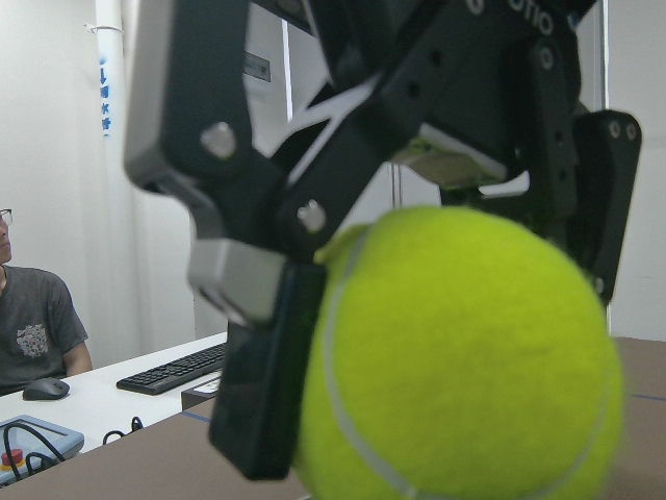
What's the camera depth reading for the spot at (x=142, y=320)? Tell me briefly. -> Approximately 2521 mm.
how far is it the spot at (x=507, y=36) to the spot at (x=299, y=433)
Tell me briefly. -> roughly 100 mm
hey which is further back, the spot at (x=507, y=36) or the spot at (x=341, y=176)
Answer in a sentence. -> The farther one is the spot at (x=507, y=36).
If I'm looking through this camera, how far away is the spot at (x=299, y=433)? Answer in a sentence. -> That's 93 mm.
dist the spot at (x=343, y=449) to the spot at (x=142, y=320)? Tell me briefly. -> Around 2648 mm, point to point.
Is the spot at (x=343, y=449) or is the spot at (x=100, y=249) the farther one from the camera? Tell me briefly. -> The spot at (x=100, y=249), I'd say.
Guess how far the spot at (x=393, y=271) is from the lens. Answer in a sentence. -> That's 92 mm.
Calculate the distance from the spot at (x=393, y=271) to the spot at (x=341, y=176). Tell me briefly. -> roughly 21 mm
